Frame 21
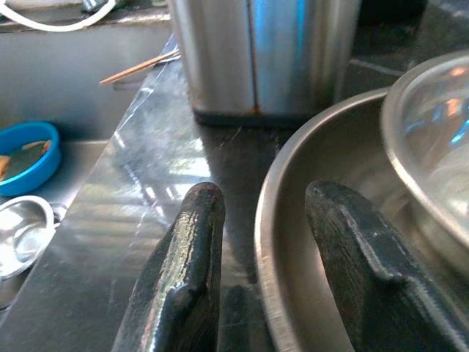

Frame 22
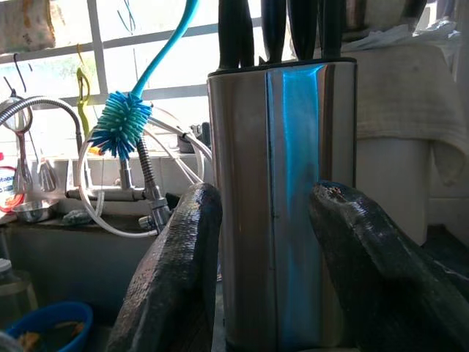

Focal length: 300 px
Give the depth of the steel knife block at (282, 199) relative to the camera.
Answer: 21 cm
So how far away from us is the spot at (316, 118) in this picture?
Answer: 20 cm
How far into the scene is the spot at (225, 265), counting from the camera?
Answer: 25 cm
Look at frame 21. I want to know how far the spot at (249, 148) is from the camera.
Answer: 19 cm
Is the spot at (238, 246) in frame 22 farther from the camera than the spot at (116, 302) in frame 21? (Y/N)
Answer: Y
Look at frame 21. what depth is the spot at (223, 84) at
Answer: 19 cm
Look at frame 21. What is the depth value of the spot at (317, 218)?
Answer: 9 cm
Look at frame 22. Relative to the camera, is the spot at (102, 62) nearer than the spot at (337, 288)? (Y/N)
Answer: N
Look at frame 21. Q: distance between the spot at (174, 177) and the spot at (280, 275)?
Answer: 10 cm
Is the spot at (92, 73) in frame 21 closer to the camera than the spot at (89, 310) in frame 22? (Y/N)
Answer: Y
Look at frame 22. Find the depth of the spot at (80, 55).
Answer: 60 cm
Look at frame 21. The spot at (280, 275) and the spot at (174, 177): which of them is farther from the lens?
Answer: the spot at (174, 177)
